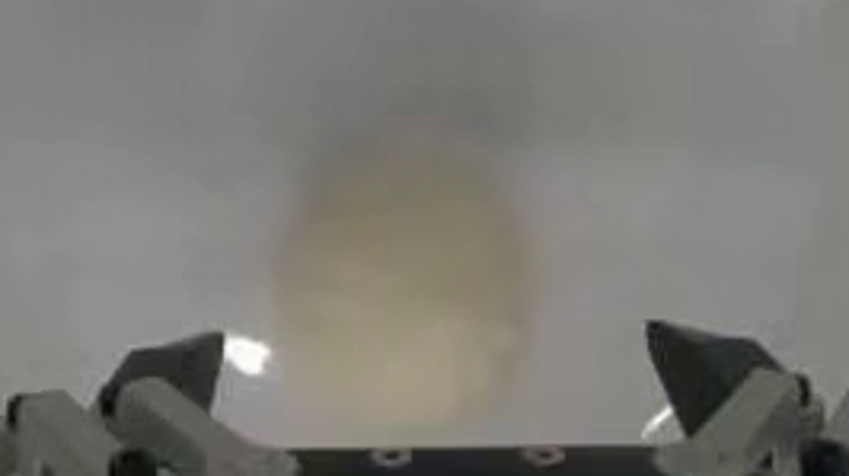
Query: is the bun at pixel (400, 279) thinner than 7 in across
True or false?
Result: true
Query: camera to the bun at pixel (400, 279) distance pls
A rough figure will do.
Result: The z-distance from the camera to the bun at pixel (400, 279) is 33 cm.
